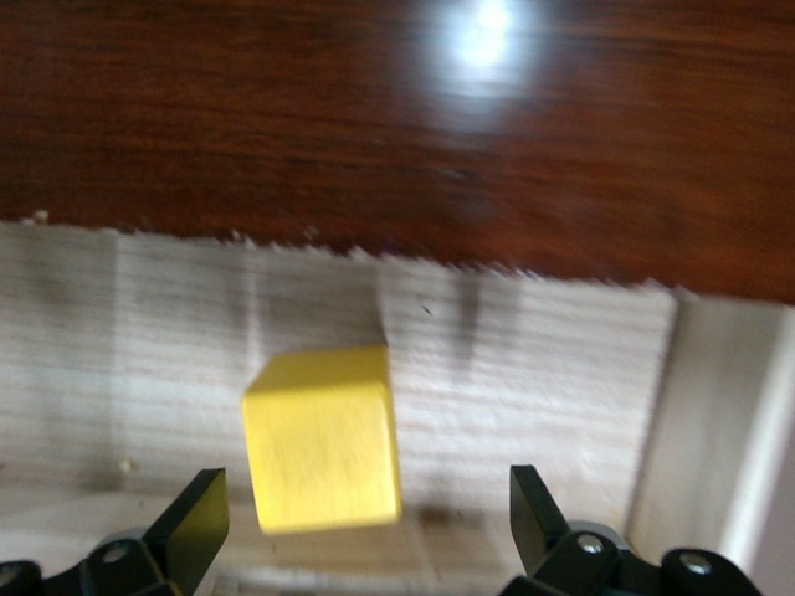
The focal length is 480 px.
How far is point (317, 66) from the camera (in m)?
0.104
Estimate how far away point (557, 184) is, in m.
0.108
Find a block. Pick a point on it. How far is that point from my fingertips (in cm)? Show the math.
Where the fingertips would meet: at (368, 474), depth ≈ 16.4 cm
Block: at (323, 438), depth ≈ 15.0 cm
Ahead = object depth − fingertip depth = 15.0 − 16.4 = -1.4 cm
Right of the fingertips ≈ -1.3 cm
Down from the fingertips ≈ -1.6 cm
Distance = √(ahead² + right² + down²) = √((-1.4)² + (-1.3)² + (-1.6)²) = 2.5 cm
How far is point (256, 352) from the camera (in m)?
0.202
